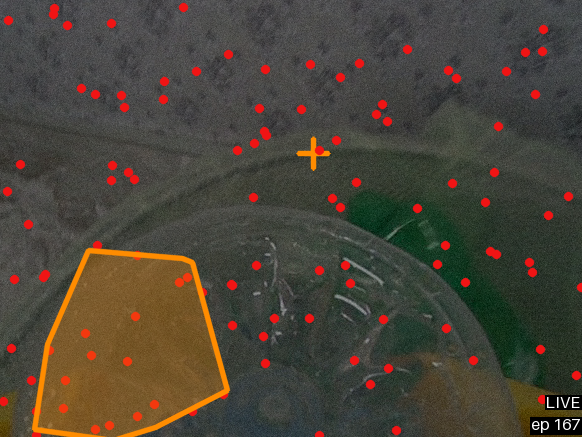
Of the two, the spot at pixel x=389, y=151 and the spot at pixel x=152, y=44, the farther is the spot at pixel x=152, y=44.
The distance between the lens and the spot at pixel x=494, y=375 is 0.076 metres.
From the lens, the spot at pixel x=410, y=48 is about 0.426 metres away.
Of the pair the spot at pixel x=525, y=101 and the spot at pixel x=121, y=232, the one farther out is the spot at pixel x=525, y=101.
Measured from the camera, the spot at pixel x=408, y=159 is 0.195 metres away.
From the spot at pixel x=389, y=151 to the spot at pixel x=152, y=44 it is 0.399 metres.
